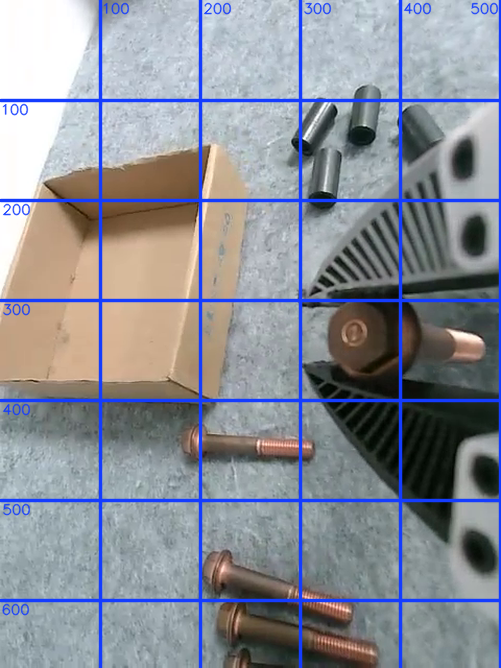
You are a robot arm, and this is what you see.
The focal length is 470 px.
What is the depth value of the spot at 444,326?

0.243 m.

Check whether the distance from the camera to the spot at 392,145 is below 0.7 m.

Yes.

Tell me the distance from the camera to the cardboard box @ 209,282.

0.273 m.

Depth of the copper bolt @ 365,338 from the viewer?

0.107 m.

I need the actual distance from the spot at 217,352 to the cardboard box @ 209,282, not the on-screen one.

0.041 m.

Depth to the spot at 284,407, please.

0.265 m.

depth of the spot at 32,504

0.314 m.

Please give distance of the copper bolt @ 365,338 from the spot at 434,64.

0.284 m.

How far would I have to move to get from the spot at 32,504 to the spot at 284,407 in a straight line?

0.185 m.

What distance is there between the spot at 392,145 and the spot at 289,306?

0.122 m.

